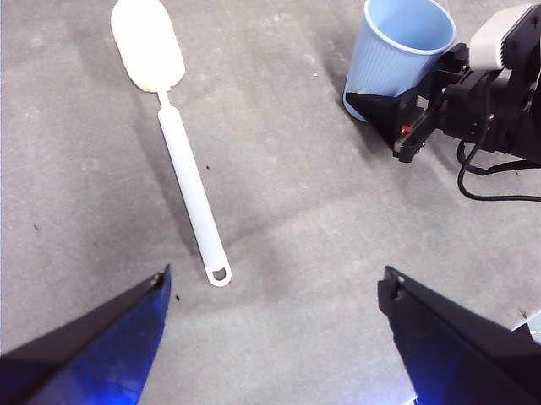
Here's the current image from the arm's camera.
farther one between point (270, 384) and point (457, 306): point (270, 384)
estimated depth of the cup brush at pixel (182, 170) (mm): 330
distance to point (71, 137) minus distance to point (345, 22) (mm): -140
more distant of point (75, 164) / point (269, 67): point (269, 67)
